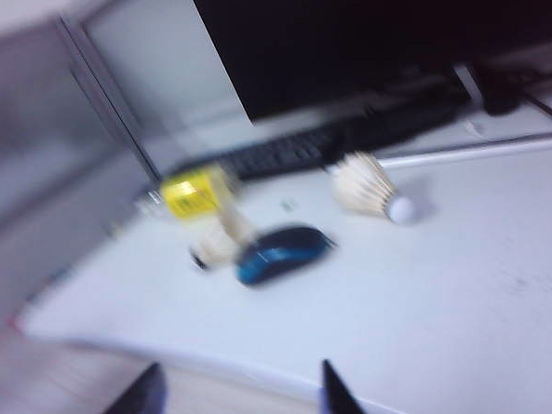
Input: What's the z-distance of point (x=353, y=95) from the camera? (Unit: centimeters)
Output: 54.6cm.
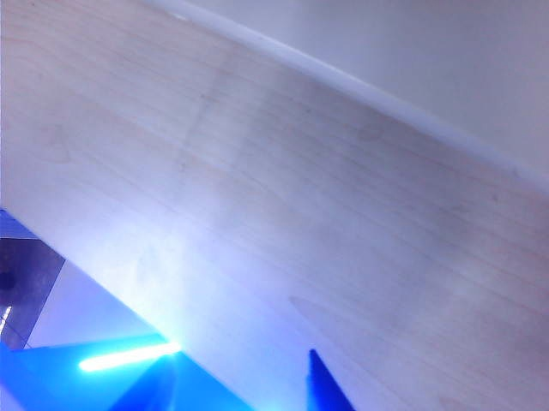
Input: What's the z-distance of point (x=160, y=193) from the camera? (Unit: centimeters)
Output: 22.5cm.
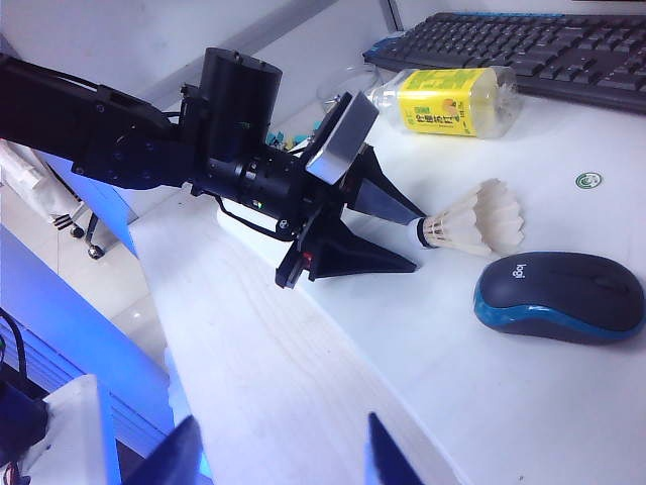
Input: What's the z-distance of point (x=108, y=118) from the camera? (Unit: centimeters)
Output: 32.6cm.
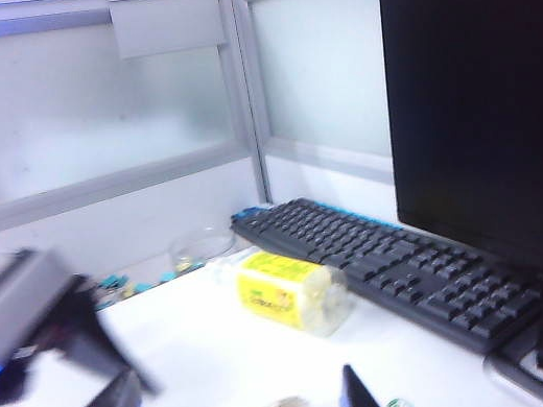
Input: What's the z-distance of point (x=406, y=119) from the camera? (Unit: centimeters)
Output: 42.8cm.
